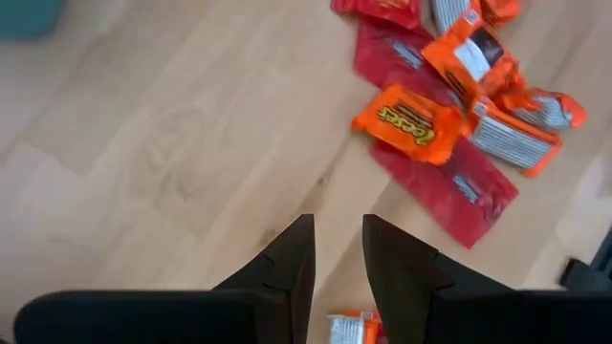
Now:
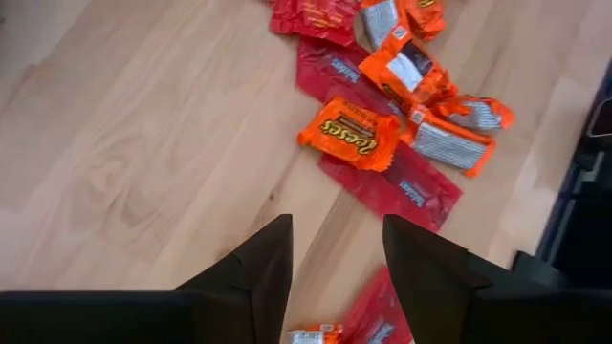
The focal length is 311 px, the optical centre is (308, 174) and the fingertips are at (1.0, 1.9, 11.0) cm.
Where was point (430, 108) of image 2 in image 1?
[495, 101]
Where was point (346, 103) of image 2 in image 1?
[405, 90]
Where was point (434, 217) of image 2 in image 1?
[486, 215]
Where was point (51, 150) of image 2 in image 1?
[114, 119]
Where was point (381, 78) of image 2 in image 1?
[445, 66]
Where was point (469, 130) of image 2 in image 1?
[534, 127]
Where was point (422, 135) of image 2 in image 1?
[483, 129]
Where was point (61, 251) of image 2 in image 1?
[120, 219]
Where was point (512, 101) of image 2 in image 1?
[584, 98]
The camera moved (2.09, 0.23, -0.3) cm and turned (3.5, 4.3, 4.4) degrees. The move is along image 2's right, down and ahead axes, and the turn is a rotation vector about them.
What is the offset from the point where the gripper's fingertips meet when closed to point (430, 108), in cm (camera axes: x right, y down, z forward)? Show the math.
In image 1: (495, 101)
Lens distortion: small
Without the rotation = (495, 101) rotated by (-3.5, -4.3, -4.4) degrees = (457, 111)
Parallax in x = 457 − 430 = 27 px
Pixels from centre = 457 − 308 = 149 px
Depth = (focal length × move right − pixels from centre × move ahead) ÷ parallax = (311 × 2.09 − 149 × (-0.3)) ÷ 27 = (649.99 − (-44.7)) ÷ 27 = 694.69 ÷ 27 = 25.7 cm
Right of the camera = (x − centre x) × depth ÷ focal length = (430 − 308) × 25.7 ÷ 311 = 10.1 cm
Down from the camera = (y − centre y) × depth ÷ focal length = (108 − 174) × 25.7 ÷ 311 = -5.5 cm
From the fingertips = (right, down, depth) − fingertips = (10.1, -5.5, 25.7) − (1.0, 1.9, 11.0) = (9.1, -7.4, 14.7) cm
Would closing now pinch that exact spot? no
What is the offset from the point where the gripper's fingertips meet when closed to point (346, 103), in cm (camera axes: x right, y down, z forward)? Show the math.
In image 1: (405, 90)
Lens distortion: small
Without the rotation = (405, 90) rotated by (-3.5, -4.3, -4.4) degrees = (373, 105)
Parallax in x = 373 − 346 = 27 px
Pixels from centre = 373 − 308 = 65 px
Depth = (focal length × move right − pixels from centre × move ahead) ÷ parallax = (311 × 2.09 − 65 × (-0.3)) ÷ 27 = (649.99 − (-19.5)) ÷ 27 = 669.49 ÷ 27 = 24.8 cm
Right of the camera = (x − centre x) × depth ÷ focal length = (346 − 308) × 24.8 ÷ 311 = 3.0 cm
Down from the camera = (y − centre y) × depth ÷ focal length = (103 − 174) × 24.8 ÷ 311 = -5.7 cm
From the fingertips = (right, down, depth) − fingertips = (3.0, -5.7, 24.8) − (1.0, 1.9, 11.0) = (2.0, -7.6, 13.8) cm
Would closing now pinch that exact spot? no
